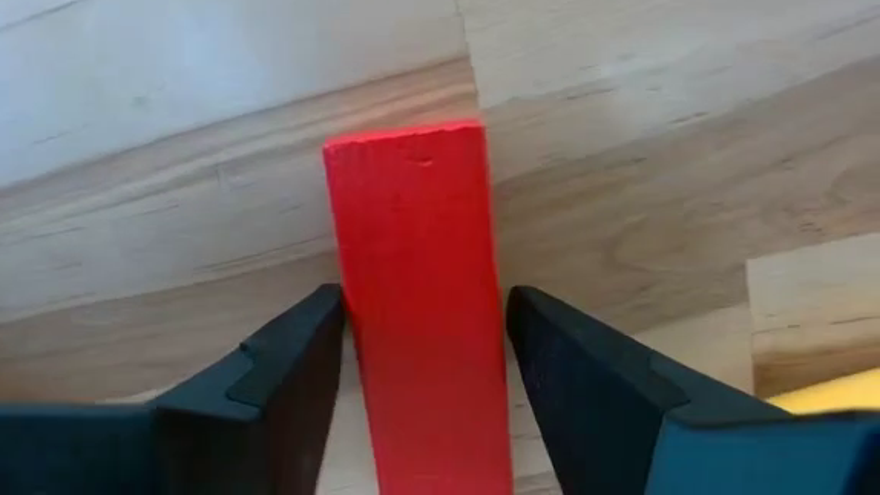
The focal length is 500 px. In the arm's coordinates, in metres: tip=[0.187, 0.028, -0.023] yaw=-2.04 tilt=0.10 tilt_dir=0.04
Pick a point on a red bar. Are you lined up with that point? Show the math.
Red bar: pixel (411, 219)
Where the gripper would land: (438, 310)
Error right in the image ≈ -0.006 m
Error up in the image ≈ 0.025 m
Image right, in the arm's axes = (cos(yaw), sin(yaw)) = (cos(-2.04), sin(-2.04)) = (-0.452, -0.892)
Image up, in the arm's axes = (-sin(yaw), cos(yaw)) = (0.892, -0.452)
Move = error right · image right + error up · image up = -0.006 · (-0.452, -0.892) + 0.025 · (0.892, -0.452) = (0.025, -0.006) m
Goal = tip + move = (0.187, 0.028) + (0.025, -0.006) = (0.212, 0.022) m
Length of the move = √(0.025² + (-0.006)²) = 0.026 m
Lined up (within 0.02 m)? 0.026 ≥ 0.02, so no
